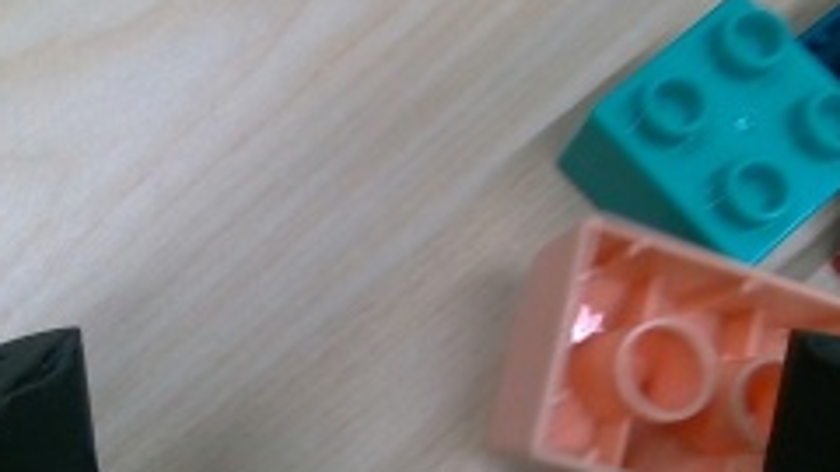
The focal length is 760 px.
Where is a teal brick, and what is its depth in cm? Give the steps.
Location: (722, 141)
Edges: (646, 67), (799, 220)
Apparent span = √((799 − 646)² + (220 − 67)²) = 216 px
Real span ≈ 3.1 cm
Distance = focal length × real span / apparent span = 760 × 3.1 / 216 = 10.9 cm
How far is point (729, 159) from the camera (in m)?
0.108
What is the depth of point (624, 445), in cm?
10.2
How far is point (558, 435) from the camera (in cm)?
10.3
